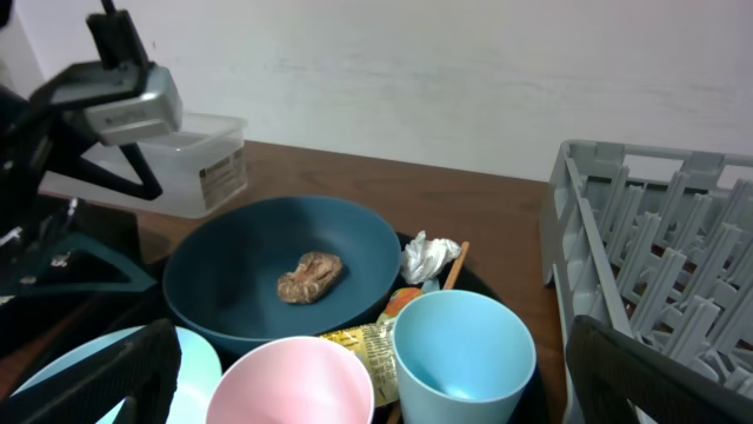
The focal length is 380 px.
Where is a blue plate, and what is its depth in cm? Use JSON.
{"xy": [231, 259], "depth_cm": 38.1}
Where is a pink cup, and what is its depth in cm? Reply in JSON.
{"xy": [299, 381], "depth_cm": 21.2}
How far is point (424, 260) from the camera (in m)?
0.335
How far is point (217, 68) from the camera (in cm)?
69.4
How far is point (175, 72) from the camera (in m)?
0.729
